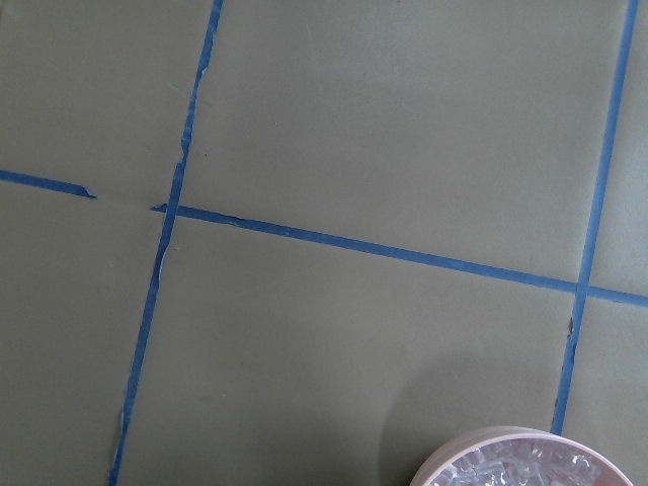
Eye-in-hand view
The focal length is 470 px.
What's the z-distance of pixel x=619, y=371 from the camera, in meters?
0.449 m
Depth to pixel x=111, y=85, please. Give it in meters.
0.459 m
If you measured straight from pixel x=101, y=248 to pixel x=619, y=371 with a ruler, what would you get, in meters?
0.513 m
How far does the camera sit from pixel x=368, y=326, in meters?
0.451 m
